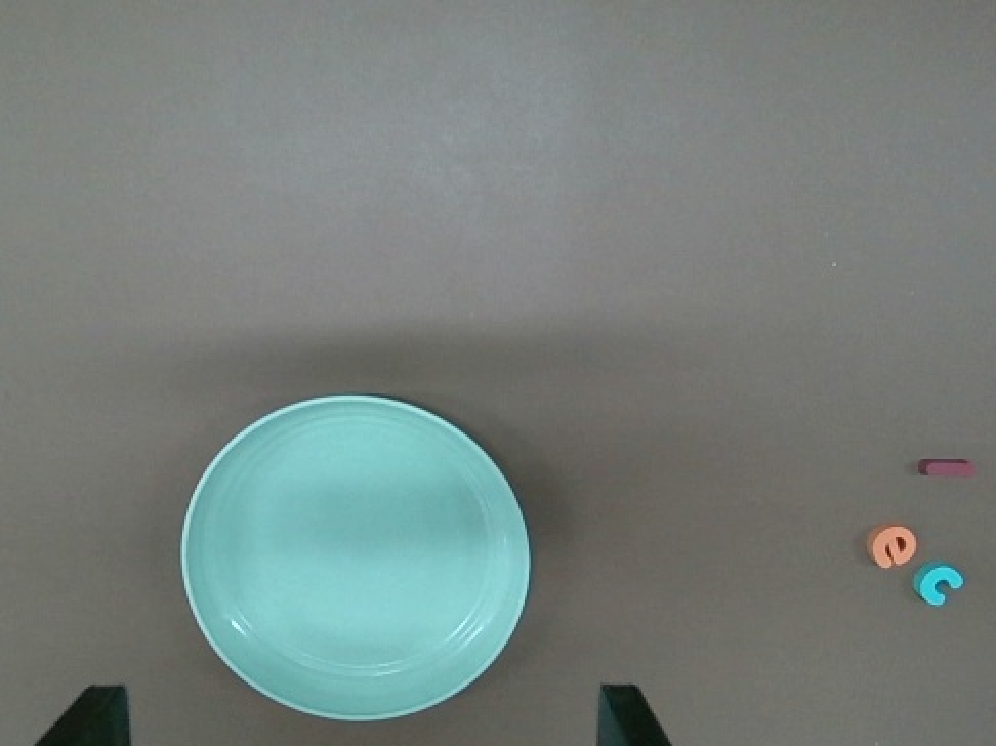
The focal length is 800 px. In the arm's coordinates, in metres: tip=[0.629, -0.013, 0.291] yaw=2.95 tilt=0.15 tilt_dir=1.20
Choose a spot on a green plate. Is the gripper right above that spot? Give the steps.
Green plate: at (357, 542)
Where the gripper would land: (410, 389)
Gap right in the image ≈ -0.033 m
Gap up in the image ≈ -0.090 m
Image right, in the arm's axes = (cos(yaw), sin(yaw)) = (cos(2.95), sin(2.95)) = (-0.982, 0.190)
Image up, in the arm's axes = (-sin(yaw), cos(yaw)) = (-0.190, -0.982)
Move = gap right × image right + gap up × image up = -0.033 × (-0.982, 0.190) + (-0.090) × (-0.190, -0.982) = (0.050, 0.082) m
Goal = tip + move = (0.629, -0.013) + (0.050, 0.082) = (0.679, 0.069) m
Length of the move = √(0.050² + 0.082²) = 0.096 m
Lined up (within 0.02 m)? 0.096 ≥ 0.02, so no
